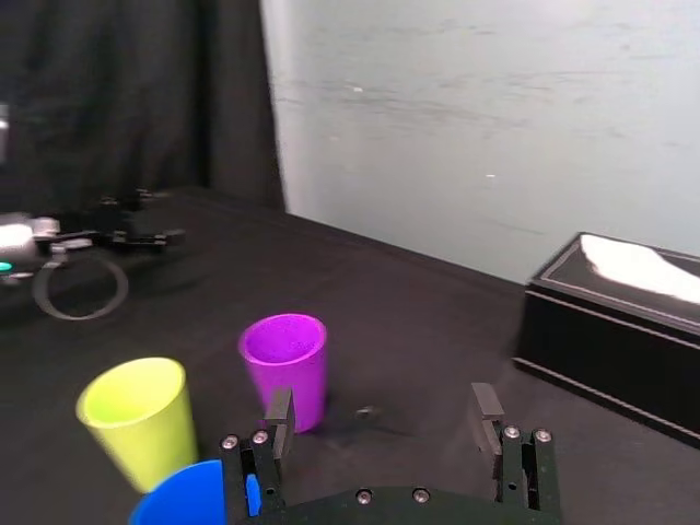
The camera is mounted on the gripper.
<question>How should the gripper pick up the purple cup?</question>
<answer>Grip it gently around its sides and lift it straight up so that it isn't crushed or tipped over.</answer>
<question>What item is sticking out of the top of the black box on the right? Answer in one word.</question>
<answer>Tissue</answer>
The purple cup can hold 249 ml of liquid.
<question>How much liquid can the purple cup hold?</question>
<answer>The purple cup can hold 249 ml.</answer>
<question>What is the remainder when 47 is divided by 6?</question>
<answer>The remainder is 5.</answer>
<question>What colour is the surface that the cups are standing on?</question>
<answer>The surface is black.</answer>
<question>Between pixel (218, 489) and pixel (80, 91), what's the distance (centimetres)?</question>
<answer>approximately 83.2 centimetres</answer>
